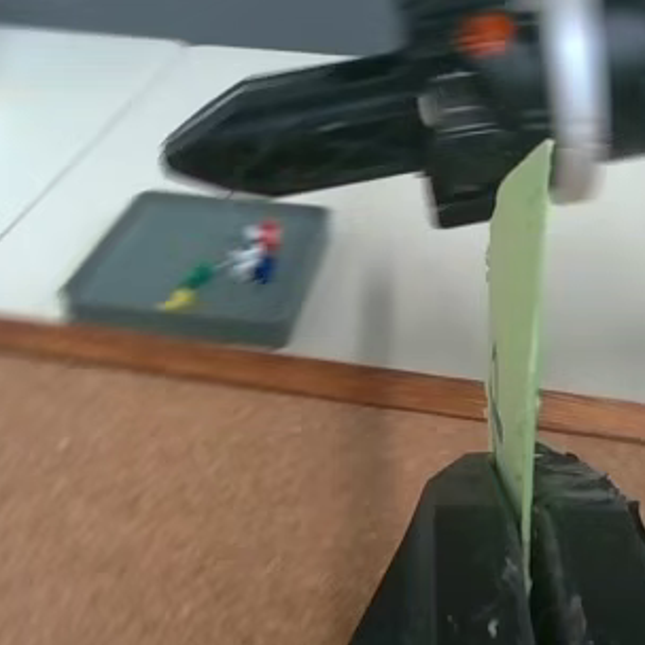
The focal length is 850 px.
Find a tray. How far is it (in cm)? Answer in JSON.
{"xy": [141, 285], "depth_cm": 33.7}
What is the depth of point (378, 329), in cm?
33.2
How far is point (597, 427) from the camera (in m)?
0.276
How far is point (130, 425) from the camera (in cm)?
26.4
